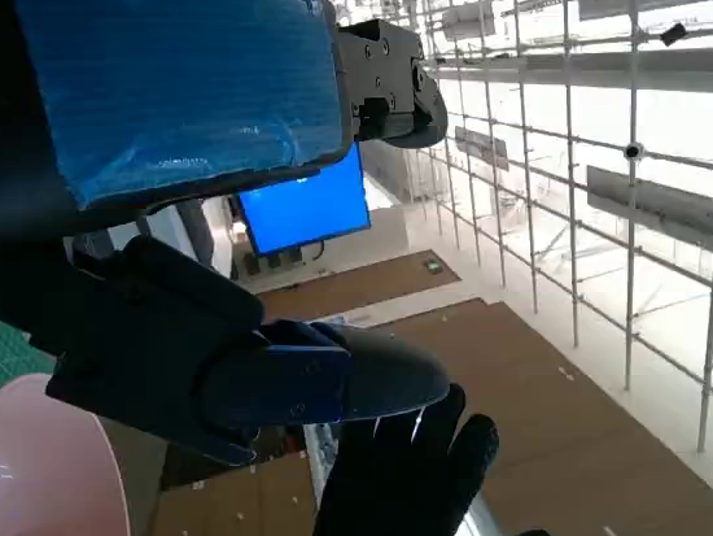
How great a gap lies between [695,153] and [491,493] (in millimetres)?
1841

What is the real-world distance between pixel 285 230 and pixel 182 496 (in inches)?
63.83

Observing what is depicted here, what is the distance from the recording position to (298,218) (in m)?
1.40

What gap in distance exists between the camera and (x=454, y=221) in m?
4.81

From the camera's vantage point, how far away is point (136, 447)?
2.40m

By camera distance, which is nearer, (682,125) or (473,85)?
(682,125)

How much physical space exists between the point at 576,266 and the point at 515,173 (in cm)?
93.3

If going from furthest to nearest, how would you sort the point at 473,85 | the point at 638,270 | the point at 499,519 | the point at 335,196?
the point at 473,85, the point at 638,270, the point at 499,519, the point at 335,196

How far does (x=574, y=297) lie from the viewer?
345.9cm

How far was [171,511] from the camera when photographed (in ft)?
7.54

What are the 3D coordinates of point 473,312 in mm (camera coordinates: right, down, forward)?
(830, 310, 3616)

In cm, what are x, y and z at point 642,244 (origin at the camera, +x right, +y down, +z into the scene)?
(164.5, -13.5, 291.6)

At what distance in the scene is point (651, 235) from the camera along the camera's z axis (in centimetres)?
282.8

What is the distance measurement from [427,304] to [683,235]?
1815 millimetres

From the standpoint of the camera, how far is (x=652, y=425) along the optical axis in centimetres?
254.9

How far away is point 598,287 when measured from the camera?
332.1 cm

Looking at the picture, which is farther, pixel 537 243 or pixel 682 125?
pixel 537 243

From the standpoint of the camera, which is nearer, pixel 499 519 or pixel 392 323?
pixel 499 519

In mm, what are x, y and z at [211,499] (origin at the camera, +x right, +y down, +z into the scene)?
(-657, 1049, 2322)

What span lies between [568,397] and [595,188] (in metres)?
1.30

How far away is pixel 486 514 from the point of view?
218.4cm

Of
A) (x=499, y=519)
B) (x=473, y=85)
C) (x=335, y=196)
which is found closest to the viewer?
(x=335, y=196)

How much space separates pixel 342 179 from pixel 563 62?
2.34m
